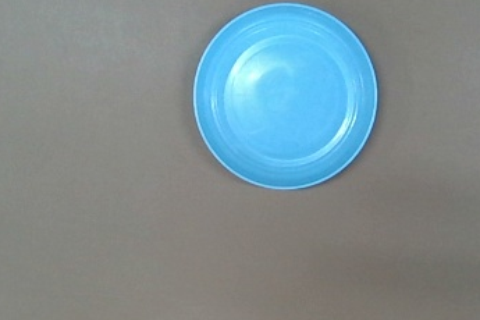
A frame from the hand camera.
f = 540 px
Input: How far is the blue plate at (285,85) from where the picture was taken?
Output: 59.9 cm.
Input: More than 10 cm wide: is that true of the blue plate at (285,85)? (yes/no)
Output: Yes.
